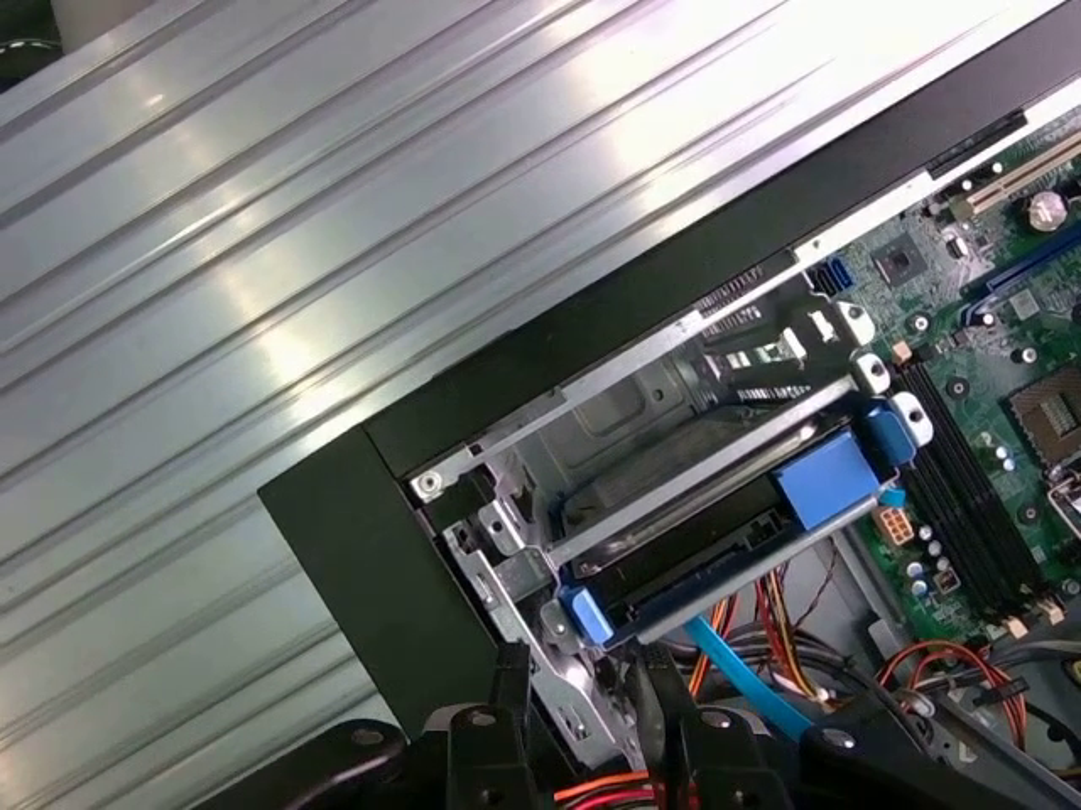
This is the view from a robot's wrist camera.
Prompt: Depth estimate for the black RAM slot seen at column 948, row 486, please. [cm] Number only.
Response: 33

